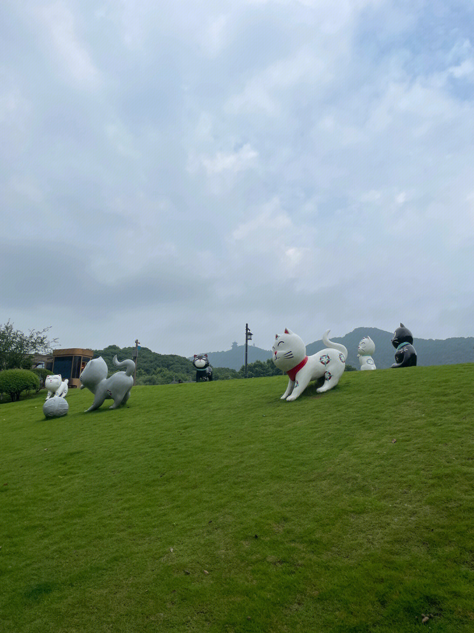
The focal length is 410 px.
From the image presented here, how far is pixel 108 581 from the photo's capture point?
5.18 m

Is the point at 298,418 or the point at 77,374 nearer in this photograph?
the point at 298,418

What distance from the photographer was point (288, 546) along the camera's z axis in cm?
530

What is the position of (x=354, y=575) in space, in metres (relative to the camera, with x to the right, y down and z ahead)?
(1.30, 2.87, 4.59)

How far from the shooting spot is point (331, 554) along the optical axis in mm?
5023

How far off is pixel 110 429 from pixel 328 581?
9.39 metres

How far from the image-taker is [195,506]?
675 centimetres

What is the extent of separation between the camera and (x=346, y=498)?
6188 millimetres

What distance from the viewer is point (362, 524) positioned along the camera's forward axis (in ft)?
18.0

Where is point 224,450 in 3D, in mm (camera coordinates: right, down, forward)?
(-273, 2928, 9016)

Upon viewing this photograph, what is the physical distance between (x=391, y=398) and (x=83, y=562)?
8.54 meters

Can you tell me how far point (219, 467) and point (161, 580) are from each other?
124 inches

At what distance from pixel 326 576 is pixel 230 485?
2853mm

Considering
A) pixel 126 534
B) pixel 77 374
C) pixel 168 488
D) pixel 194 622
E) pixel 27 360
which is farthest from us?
pixel 77 374

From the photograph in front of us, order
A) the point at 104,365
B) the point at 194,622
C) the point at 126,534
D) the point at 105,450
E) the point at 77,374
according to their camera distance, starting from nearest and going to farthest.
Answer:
the point at 194,622 → the point at 126,534 → the point at 105,450 → the point at 104,365 → the point at 77,374

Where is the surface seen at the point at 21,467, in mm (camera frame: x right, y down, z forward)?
(-5193, 3637, 9961)

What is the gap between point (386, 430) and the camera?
8.74 meters

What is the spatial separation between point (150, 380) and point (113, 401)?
32.0 metres

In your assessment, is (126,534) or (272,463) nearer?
(126,534)

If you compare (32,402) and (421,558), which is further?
(32,402)

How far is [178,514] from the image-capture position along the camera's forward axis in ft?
21.6

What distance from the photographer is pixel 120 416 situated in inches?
571

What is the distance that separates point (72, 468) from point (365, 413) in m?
7.00
